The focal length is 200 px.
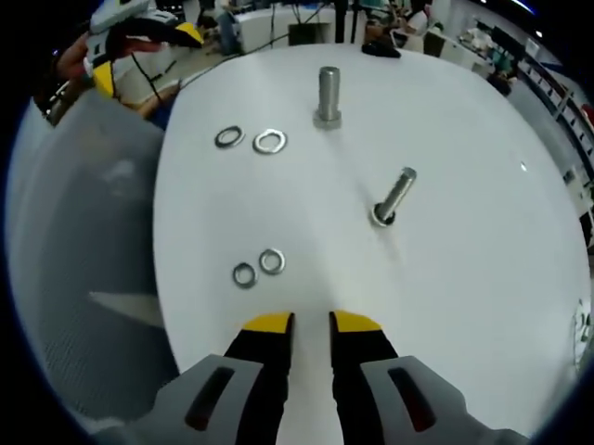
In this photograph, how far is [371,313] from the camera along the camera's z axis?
12.2 centimetres

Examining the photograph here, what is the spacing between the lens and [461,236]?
139 millimetres

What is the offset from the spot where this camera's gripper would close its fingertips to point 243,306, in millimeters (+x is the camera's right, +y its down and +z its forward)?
(-47, -5, 2)

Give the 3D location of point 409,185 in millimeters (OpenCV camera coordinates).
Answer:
(60, -23, 99)

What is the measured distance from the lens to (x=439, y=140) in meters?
0.19

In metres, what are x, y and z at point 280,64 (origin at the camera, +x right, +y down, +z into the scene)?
(-0.043, -0.307, 0.277)

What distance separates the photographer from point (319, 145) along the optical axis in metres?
0.18

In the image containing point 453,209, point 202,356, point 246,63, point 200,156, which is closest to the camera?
point 202,356

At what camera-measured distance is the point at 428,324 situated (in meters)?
0.11

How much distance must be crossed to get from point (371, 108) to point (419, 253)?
0.19 meters

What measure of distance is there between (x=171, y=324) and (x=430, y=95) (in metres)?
0.48

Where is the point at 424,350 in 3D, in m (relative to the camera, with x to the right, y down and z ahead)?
(0.091, 0.094, 0.106)

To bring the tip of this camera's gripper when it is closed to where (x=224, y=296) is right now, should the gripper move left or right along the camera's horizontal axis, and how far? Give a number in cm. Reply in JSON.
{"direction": "left", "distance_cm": 6.3}

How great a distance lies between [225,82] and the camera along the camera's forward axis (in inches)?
10.16

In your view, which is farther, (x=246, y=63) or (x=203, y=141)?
(x=246, y=63)

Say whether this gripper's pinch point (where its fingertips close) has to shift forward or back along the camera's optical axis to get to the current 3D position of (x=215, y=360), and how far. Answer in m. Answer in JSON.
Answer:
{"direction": "back", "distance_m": 0.071}

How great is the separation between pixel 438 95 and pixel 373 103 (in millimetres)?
185

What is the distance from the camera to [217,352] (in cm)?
11.3

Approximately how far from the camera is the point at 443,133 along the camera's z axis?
0.635ft

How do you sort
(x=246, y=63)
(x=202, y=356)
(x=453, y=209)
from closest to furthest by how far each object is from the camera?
(x=202, y=356)
(x=453, y=209)
(x=246, y=63)

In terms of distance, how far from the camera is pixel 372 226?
0.15m

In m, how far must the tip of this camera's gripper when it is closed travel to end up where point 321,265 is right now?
0.04

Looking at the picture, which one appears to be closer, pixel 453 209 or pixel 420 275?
pixel 420 275

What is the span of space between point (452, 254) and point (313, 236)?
0.403 ft

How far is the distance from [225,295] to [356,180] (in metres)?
0.14

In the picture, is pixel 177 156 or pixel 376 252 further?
pixel 177 156

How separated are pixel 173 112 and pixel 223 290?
0.31 m
